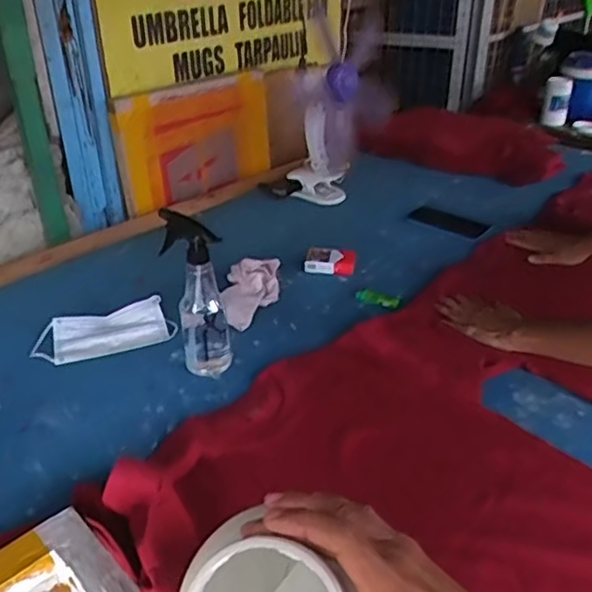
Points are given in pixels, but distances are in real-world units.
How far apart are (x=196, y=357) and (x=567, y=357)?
21.31 inches

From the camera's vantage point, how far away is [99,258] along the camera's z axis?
119.8 centimetres

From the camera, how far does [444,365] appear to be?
890mm

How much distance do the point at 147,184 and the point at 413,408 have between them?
903 mm

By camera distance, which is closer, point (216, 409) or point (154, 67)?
point (216, 409)

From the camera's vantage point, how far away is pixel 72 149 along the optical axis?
4.587 feet

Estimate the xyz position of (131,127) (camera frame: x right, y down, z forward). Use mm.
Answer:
(-365, -373, 1389)

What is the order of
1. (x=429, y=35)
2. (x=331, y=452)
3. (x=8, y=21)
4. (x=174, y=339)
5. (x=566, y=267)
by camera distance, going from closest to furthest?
(x=331, y=452) → (x=174, y=339) → (x=8, y=21) → (x=566, y=267) → (x=429, y=35)

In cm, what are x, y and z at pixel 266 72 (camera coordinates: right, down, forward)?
(-7.4, -56.9, 159.2)

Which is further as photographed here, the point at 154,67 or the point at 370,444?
the point at 154,67

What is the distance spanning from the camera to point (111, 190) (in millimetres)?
1482

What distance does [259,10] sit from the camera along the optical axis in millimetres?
1562

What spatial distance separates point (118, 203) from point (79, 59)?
330 mm

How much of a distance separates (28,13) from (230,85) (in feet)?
1.519

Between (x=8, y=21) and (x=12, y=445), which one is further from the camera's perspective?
(x=8, y=21)

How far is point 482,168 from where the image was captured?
65.76 inches

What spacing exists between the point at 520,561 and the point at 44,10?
1259 mm

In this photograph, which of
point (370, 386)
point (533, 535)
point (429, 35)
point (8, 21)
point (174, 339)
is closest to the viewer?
point (533, 535)

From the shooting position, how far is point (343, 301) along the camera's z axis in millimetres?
1084

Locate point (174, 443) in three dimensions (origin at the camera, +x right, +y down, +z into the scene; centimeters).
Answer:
(-15.4, 18.6, 79.2)

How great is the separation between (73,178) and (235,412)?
0.829 m

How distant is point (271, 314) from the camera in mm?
1058

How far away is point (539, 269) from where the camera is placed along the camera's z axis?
1257 millimetres
